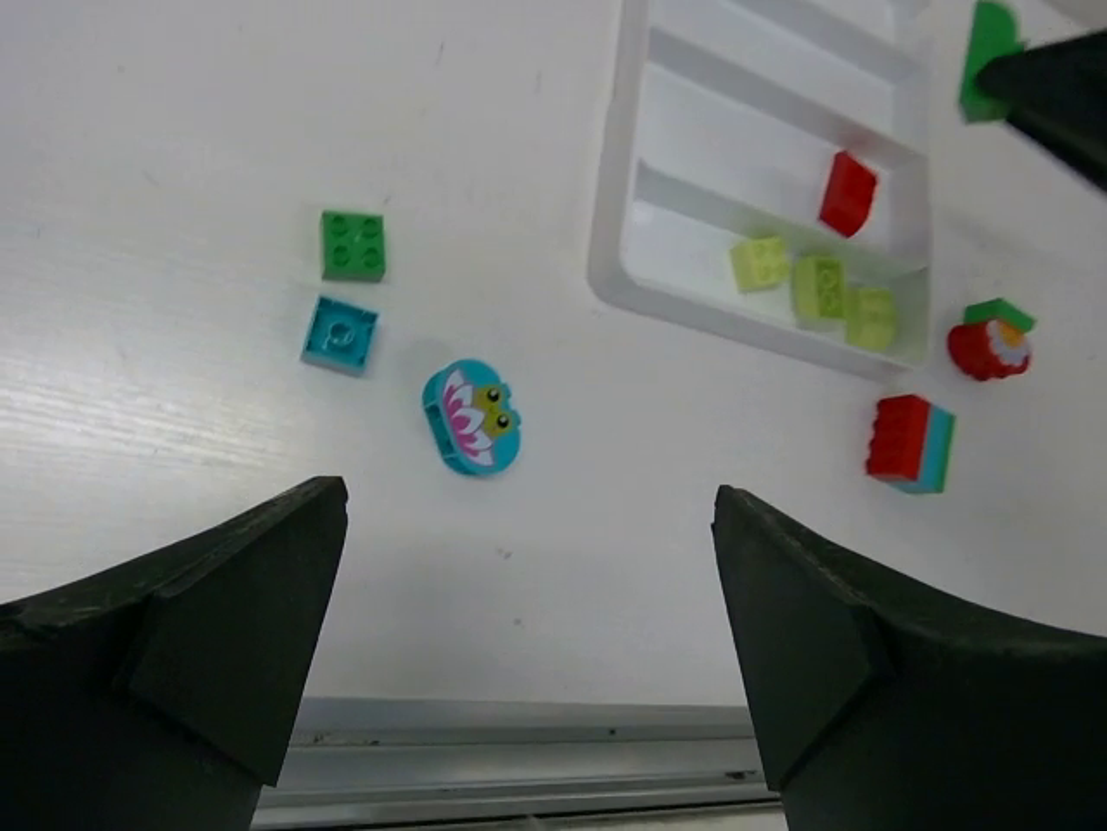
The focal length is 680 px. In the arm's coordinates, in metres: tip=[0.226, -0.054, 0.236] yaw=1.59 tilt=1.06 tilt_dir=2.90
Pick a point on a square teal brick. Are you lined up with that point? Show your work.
Square teal brick: pixel (341, 334)
Going straight down, the gripper lands at: (359, 501)
Offset right in the image ~ -0.015 m
Offset up in the image ~ 0.085 m
Image right, in the arm's axes = (cos(yaw), sin(yaw)) = (cos(1.59), sin(1.59)) = (-0.019, 1.000)
Image up, in the arm's axes = (-sin(yaw), cos(yaw)) = (-1.000, -0.019)
Move = offset right * image right + offset up * image up = -0.015 * (-0.019, 1.000) + 0.085 * (-1.000, -0.019) = (-0.085, -0.017) m
Target = tip + move = (0.226, -0.054) + (-0.085, -0.017) = (0.141, -0.071) m
Distance to move = sqrt((-0.085)**2 + (-0.017)**2) = 0.087 m
Lined up (within 0.02 m)? 0.087 >= 0.02, so no
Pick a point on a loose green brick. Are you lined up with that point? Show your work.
Loose green brick: pixel (355, 243)
Going straight down, the gripper lands at: (359, 501)
Offset right in the image ~ -0.011 m
Offset up in the image ~ 0.134 m
Image right, in the arm's axes = (cos(yaw), sin(yaw)) = (cos(1.59), sin(1.59)) = (-0.019, 1.000)
Image up, in the arm's axes = (-sin(yaw), cos(yaw)) = (-1.000, -0.019)
Move = offset right * image right + offset up * image up = -0.011 * (-0.019, 1.000) + 0.134 * (-1.000, -0.019) = (-0.134, -0.014) m
Target = tip + move = (0.226, -0.054) + (-0.134, -0.014) = (0.092, -0.068) m
Distance to move = sqrt((-0.134)**2 + (-0.014)**2) = 0.135 m
Lined up (within 0.02 m)? 0.135 >= 0.02, so no
